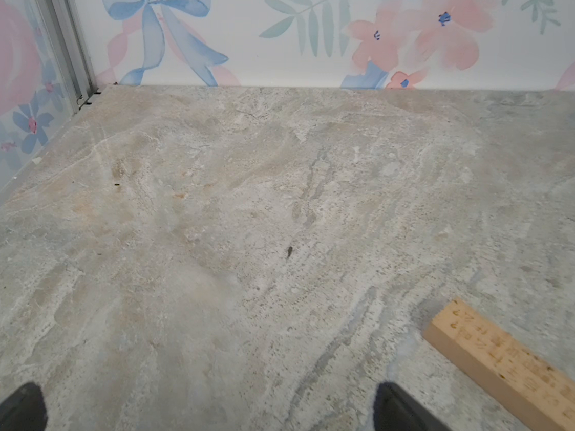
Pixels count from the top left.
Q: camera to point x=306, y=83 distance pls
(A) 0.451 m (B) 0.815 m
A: A
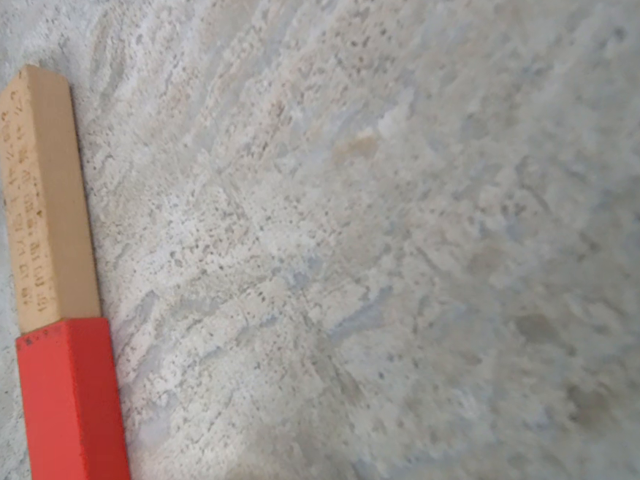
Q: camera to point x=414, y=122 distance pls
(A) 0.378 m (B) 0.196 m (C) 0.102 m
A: C
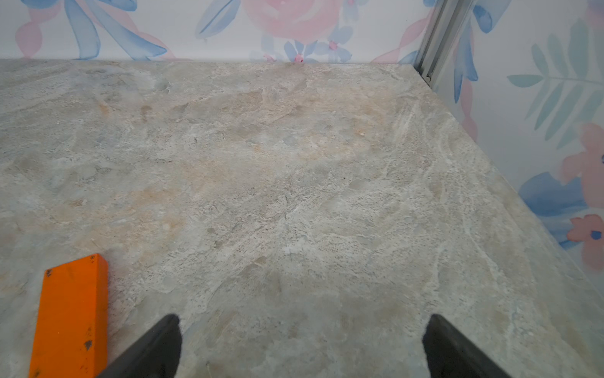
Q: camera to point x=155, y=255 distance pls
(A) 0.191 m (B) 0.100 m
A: A
